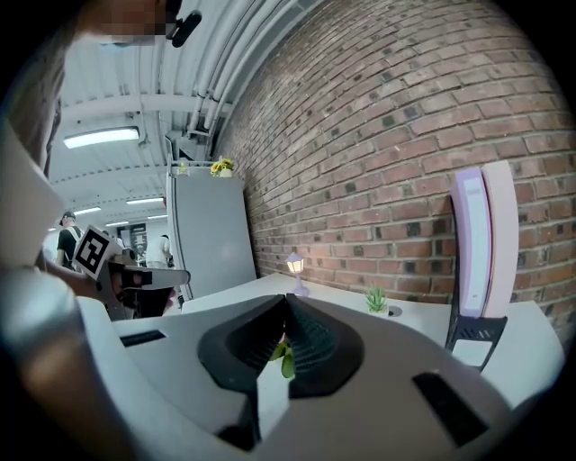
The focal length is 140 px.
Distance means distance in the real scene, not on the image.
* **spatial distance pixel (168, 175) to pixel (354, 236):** 1.145 m
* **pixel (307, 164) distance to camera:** 0.610 m
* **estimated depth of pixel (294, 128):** 0.631 m
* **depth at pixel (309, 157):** 0.594 m
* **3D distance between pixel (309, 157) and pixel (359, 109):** 0.295 m
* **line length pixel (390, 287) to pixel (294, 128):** 0.843 m
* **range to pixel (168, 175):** 0.705 m
